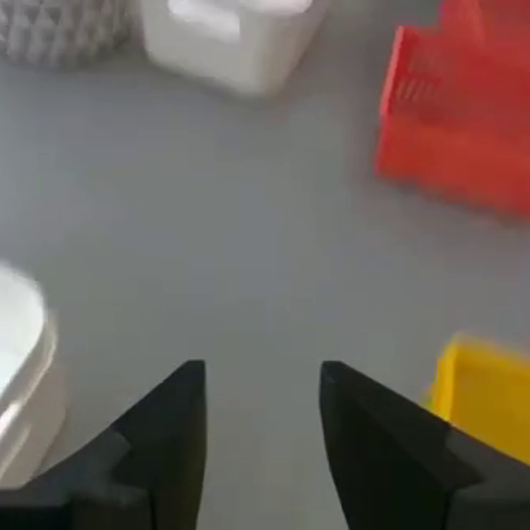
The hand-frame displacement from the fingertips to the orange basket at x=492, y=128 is 21.5 cm to the right, 3.8 cm up and 34.9 cm forward.
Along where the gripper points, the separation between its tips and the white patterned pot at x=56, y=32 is 34.2 cm.
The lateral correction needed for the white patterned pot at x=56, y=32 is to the left.
